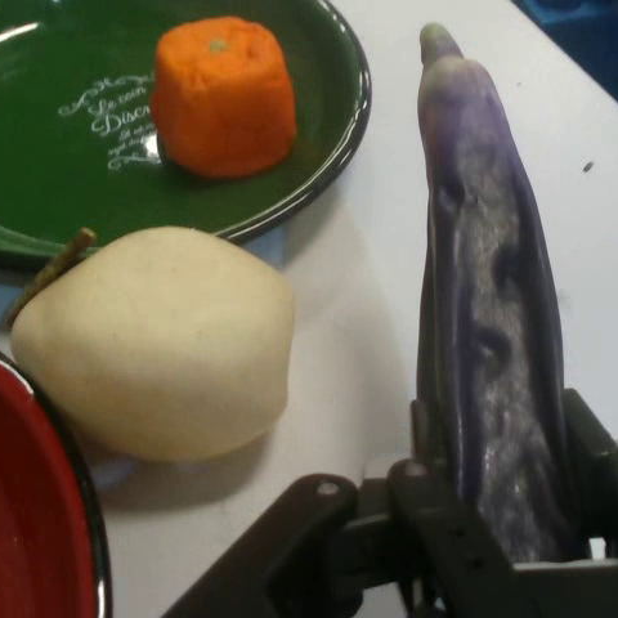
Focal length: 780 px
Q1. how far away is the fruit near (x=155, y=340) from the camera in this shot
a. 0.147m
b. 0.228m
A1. b

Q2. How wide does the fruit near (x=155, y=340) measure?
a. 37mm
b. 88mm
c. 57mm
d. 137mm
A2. b

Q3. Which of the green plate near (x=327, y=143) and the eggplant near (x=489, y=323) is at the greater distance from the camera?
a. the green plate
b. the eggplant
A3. a

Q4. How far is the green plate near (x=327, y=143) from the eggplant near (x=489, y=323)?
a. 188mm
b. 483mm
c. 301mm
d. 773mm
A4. a

